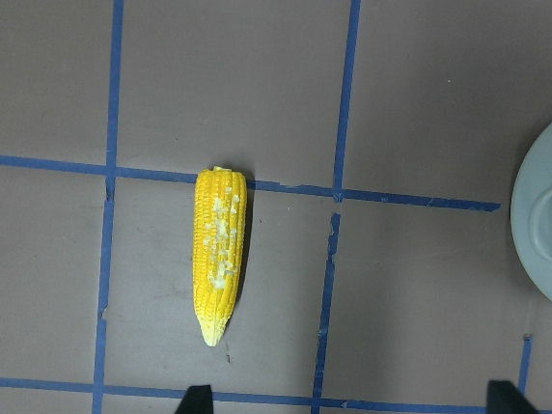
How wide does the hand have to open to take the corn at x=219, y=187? 48 millimeters.
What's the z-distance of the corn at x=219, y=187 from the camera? 441 millimeters.
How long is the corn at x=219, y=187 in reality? 189 millimeters.
